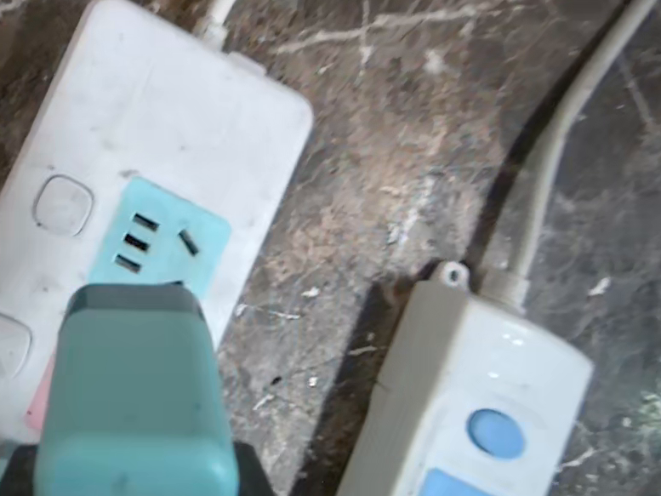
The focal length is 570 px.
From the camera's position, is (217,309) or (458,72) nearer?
(217,309)

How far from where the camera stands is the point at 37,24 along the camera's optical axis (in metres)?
0.168

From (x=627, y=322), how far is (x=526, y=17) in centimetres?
11.7

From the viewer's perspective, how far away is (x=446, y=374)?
8.37 inches

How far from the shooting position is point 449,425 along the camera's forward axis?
0.704 feet

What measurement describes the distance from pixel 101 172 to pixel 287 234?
0.078 metres

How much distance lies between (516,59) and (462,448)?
0.133 metres

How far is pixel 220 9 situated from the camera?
0.178 meters

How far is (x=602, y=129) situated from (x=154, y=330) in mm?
224

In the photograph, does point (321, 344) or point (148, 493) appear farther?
point (321, 344)

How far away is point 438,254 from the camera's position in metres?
0.241

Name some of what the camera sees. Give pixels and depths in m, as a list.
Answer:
- teal plug (133, 390): 0.078 m

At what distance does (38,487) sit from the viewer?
2.68 inches

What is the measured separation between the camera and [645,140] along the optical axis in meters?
0.274

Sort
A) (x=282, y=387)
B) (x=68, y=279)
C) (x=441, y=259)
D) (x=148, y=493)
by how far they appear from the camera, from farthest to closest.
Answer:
(x=441, y=259), (x=282, y=387), (x=68, y=279), (x=148, y=493)

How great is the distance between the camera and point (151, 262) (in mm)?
166

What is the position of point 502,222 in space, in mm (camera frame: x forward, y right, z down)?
(251, 60, -11)

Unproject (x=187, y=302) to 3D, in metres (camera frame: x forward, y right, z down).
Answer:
(0.101, -0.025, 0.009)
